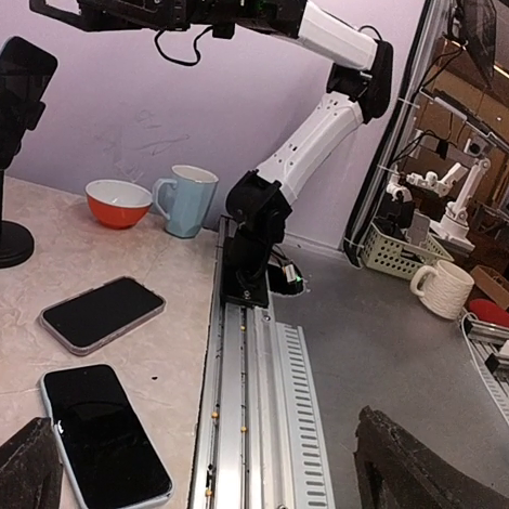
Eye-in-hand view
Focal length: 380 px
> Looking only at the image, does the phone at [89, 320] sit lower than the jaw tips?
No.
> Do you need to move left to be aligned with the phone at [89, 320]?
Yes.
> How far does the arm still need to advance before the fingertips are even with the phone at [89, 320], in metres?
About 0.267 metres.
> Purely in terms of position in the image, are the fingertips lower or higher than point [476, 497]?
Higher.
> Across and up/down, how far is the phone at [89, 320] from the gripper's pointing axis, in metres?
Left: 0.124 metres and down: 0.160 metres.
